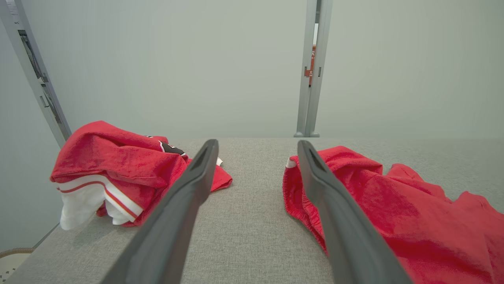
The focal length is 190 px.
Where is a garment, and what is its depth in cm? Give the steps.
Location: (119, 167)
Edge pixels: (67, 229), (141, 135)
Size in pixels = sqrt((141 - 67)^2 + (229 - 135)^2) = 120 px
Physical size: about 13.9 cm
Distance = focal length * physical size / size in pixels = 190 * 13.9 / 120 = 22.0 cm
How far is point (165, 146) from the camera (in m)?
0.279
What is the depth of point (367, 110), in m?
0.757
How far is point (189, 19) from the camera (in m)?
0.629
